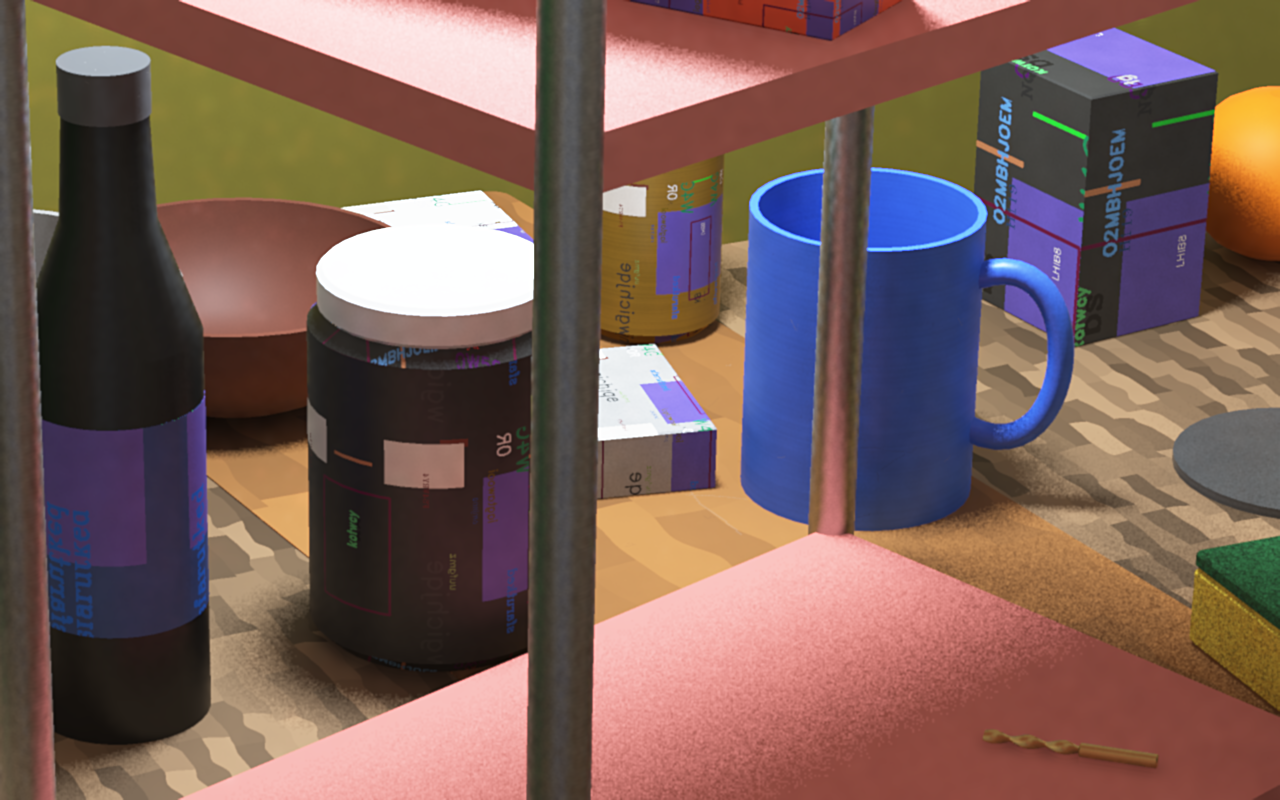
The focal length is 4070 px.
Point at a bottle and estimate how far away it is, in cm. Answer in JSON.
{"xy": [120, 426], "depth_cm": 131.9}
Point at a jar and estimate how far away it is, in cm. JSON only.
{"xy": [421, 446], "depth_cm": 137.8}
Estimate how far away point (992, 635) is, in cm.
141.8
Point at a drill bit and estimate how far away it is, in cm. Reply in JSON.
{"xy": [1074, 748], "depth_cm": 133.6}
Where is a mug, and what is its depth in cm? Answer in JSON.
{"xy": [899, 348], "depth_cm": 150.4}
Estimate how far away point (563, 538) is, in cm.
102.4
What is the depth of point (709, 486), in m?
1.563
